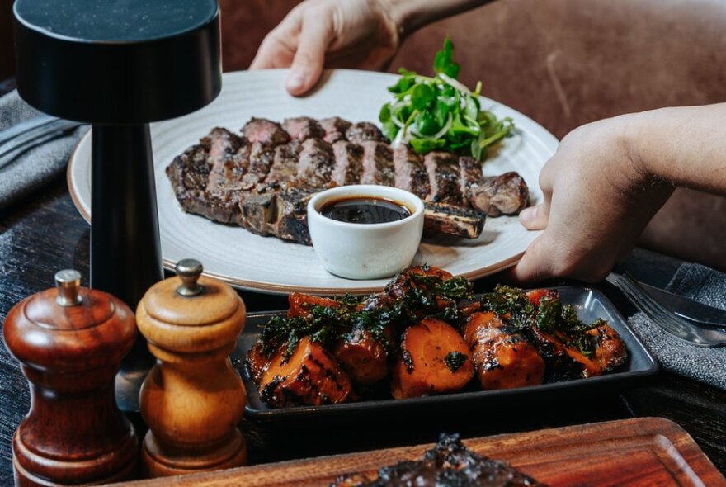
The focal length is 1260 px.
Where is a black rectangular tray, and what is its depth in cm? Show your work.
Pixel: (463, 399)
Edges: (248, 399), (648, 352)
Apparent size = √((648 - 248)² + (399 - 352)²) = 403 px
Real size ≈ 20.9 cm
Depth = focal length · real size / apparent size = 1260 · 20.9 / 403 = 65.3 cm
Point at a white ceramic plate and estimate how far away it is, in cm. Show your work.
Pixel: (295, 257)
Edges: (68, 178), (539, 191)
Apparent size = √((539 - 68)² + (191 - 178)²) = 471 px
Real size ≈ 33.6 cm
Depth = focal length · real size / apparent size = 1260 · 33.6 / 471 = 89.9 cm
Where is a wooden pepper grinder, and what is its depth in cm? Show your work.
Pixel: (190, 375)
Edges: (190, 259), (192, 472)
Apparent size = √((192 - 190)² + (472 - 259)²) = 213 px
Real size ≈ 9.9 cm
Depth = focal length · real size / apparent size = 1260 · 9.9 / 213 = 58.6 cm
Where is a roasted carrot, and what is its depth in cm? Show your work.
Pixel: (304, 377)
Edges: (260, 380), (347, 376)
Apparent size = √((347 - 260)² + (380 - 376)²) = 87 px
Real size ≈ 4.4 cm
Depth = focal length · real size / apparent size = 1260 · 4.4 / 87 = 63.7 cm
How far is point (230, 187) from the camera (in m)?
0.90
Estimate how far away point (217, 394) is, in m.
0.59
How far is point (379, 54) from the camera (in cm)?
124.3
